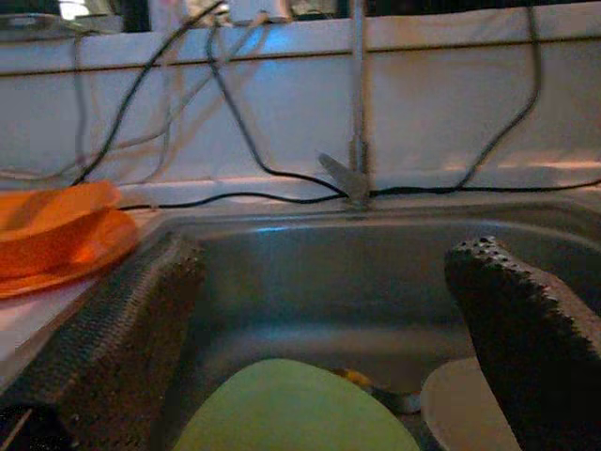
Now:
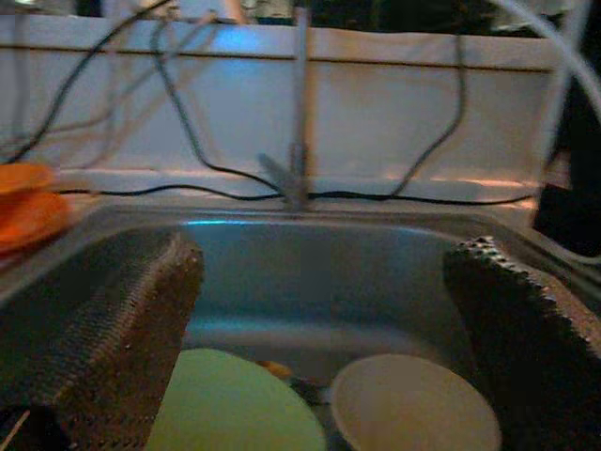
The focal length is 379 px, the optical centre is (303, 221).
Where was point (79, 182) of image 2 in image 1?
[139, 197]
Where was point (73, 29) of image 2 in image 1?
[127, 47]
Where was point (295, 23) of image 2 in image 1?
[350, 15]
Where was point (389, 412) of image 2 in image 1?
[487, 424]
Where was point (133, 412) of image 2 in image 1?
on the gripper
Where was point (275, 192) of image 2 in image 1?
[336, 192]
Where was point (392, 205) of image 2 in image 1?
[459, 197]
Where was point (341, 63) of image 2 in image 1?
[399, 51]
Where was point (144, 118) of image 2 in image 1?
[199, 128]
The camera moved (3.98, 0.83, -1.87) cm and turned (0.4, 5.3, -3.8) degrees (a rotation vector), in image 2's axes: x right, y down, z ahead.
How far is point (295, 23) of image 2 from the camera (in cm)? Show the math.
In image 1: (350, 15)
Lens distortion: small
With the camera's turn undone = (350, 15) rotated by (-0.4, -5.3, 3.8) degrees = (328, 23)
Parallax in x = 328 − 295 = 33 px
Pixels from centre = 328 − 303 = 25 px
Depth = (focal length × move right − pixels from centre × move ahead) / parallax = (379 × 3.98 − 25 × (-1.87)) / 33 = (1508.42 − (-46.75)) / 33 = 1555.17 / 33 = 47.1 cm
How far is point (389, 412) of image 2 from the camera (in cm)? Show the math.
In image 1: (487, 424)
Lens distortion: small
With the camera's turn undone = (487, 424) rotated by (-0.4, -5.3, 3.8) degrees = (433, 430)
Parallax in x = 433 − 389 = 44 px
Pixels from centre = 433 − 303 = 130 px
Depth = (focal length × move right − pixels from centre × move ahead) / parallax = (379 × 3.98 − 130 × (-1.87)) / 44 = (1508.42 − (-243.1)) / 44 = 1751.52 / 44 = 39.8 cm
